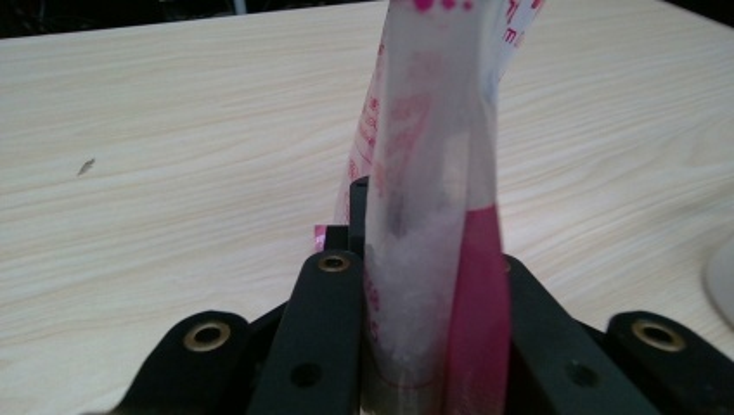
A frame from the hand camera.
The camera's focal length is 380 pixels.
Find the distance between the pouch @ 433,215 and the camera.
~6.1cm
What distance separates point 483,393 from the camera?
~6.1cm
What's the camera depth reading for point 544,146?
~27.8cm
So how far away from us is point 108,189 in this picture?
~22.5cm
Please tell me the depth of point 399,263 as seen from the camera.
~6.6cm
